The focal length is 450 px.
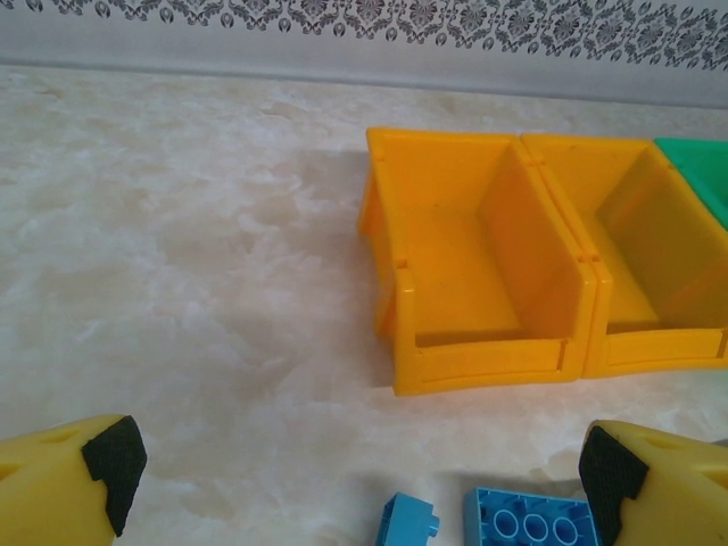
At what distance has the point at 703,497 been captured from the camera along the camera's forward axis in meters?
0.062

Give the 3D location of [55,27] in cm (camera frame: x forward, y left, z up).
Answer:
(44.2, 30.1, 24.9)

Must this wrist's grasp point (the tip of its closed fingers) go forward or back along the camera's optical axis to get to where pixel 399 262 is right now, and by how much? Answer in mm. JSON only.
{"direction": "forward", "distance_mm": 159}

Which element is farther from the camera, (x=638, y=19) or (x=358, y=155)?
(x=638, y=19)

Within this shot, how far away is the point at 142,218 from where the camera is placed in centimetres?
34.2

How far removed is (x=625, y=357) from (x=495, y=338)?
8.1cm

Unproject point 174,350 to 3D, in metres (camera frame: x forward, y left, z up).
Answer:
(0.281, 0.115, -0.047)

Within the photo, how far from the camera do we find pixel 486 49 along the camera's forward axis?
52.7 centimetres

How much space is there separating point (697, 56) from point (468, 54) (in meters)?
0.315

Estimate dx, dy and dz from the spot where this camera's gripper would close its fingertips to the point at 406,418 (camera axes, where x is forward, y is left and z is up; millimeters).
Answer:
(184, -30, -53)

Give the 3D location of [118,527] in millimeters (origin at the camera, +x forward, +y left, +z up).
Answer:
(87, 47, -49)

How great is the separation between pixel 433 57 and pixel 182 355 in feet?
1.451

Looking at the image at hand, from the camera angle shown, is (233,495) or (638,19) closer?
(233,495)

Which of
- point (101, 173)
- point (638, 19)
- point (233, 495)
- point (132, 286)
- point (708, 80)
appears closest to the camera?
point (233, 495)

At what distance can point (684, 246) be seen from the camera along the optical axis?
0.330 metres

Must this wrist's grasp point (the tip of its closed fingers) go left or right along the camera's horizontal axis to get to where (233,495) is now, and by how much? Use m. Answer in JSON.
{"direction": "left", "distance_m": 0.066}

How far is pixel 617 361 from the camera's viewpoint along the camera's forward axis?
28.1 cm

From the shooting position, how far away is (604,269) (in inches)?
10.59

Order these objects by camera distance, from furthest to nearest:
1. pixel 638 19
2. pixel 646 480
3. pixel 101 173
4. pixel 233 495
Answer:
1. pixel 638 19
2. pixel 101 173
3. pixel 233 495
4. pixel 646 480

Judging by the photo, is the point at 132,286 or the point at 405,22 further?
the point at 405,22

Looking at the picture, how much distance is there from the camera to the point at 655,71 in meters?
0.583

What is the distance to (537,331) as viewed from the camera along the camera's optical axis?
309 mm

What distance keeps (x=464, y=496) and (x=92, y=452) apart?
22.0 centimetres

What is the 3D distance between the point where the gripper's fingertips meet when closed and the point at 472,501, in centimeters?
17.7

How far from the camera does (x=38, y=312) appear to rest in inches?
11.14

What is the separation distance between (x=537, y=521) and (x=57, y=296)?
0.320 m

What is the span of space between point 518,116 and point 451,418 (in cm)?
38.5
